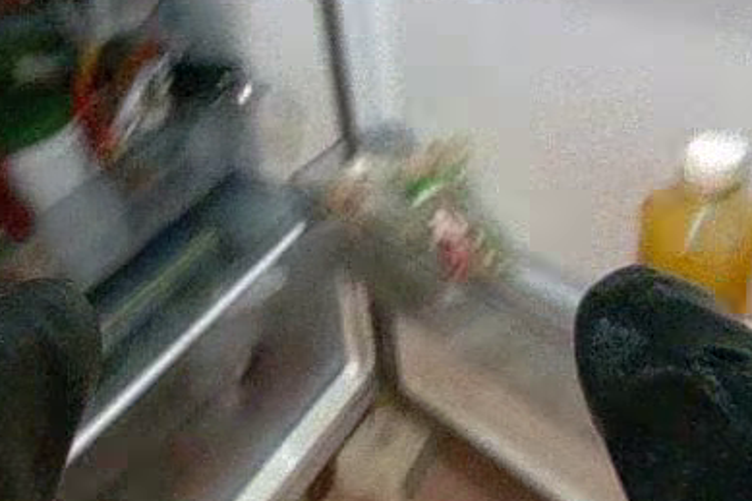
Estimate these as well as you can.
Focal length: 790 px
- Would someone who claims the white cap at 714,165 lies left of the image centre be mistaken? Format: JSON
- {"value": "yes"}
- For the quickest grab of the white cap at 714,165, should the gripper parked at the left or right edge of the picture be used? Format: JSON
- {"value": "right"}
